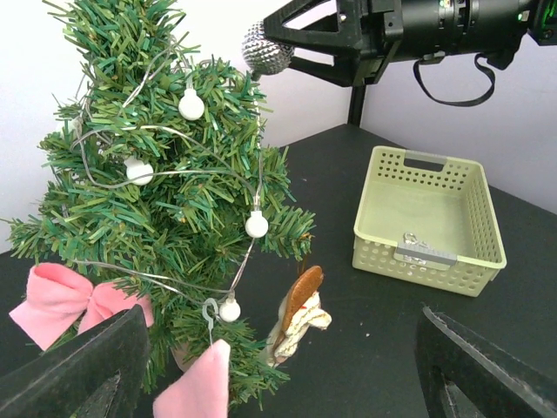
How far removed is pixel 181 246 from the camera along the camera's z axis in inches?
8.54

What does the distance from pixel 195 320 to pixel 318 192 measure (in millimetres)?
481

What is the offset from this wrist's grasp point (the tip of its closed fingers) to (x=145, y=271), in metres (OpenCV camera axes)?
(-0.079, 0.002, 0.102)

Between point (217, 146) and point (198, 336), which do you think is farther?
point (198, 336)

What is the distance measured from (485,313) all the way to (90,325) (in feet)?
1.653

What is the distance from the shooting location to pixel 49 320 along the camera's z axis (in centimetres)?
27.5

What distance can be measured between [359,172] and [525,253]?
354mm

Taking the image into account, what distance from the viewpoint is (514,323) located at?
0.480 metres

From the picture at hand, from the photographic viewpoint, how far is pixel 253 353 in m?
0.277

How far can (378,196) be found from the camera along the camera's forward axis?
70.9cm

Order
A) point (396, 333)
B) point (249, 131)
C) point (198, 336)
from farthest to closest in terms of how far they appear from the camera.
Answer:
point (396, 333) → point (198, 336) → point (249, 131)

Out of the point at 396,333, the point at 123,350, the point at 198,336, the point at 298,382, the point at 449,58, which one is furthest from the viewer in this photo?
the point at 449,58

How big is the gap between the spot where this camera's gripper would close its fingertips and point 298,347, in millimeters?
381

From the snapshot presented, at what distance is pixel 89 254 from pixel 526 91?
81.9 centimetres

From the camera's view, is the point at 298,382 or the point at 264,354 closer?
the point at 264,354

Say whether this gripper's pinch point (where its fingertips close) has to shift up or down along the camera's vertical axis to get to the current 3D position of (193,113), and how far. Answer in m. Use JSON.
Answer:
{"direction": "up", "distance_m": 0.092}

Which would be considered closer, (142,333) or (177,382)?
(142,333)

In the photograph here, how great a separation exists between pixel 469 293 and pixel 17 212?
2.448 feet

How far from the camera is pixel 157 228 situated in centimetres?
22.8

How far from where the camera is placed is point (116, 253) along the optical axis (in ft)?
0.676

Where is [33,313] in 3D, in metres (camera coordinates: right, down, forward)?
(-0.199, 0.083, 0.272)

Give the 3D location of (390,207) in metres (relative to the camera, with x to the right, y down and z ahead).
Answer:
(0.221, -0.007, 0.680)

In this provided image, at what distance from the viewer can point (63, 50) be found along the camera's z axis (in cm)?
50.9

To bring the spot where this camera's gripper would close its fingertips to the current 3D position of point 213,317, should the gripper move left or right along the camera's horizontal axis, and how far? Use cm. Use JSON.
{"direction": "left", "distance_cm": 4.2}

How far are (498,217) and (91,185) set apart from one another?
0.716 metres

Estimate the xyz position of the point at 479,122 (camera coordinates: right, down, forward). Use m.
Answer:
(0.456, -0.202, 0.770)

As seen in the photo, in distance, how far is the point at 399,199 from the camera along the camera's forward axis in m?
0.701
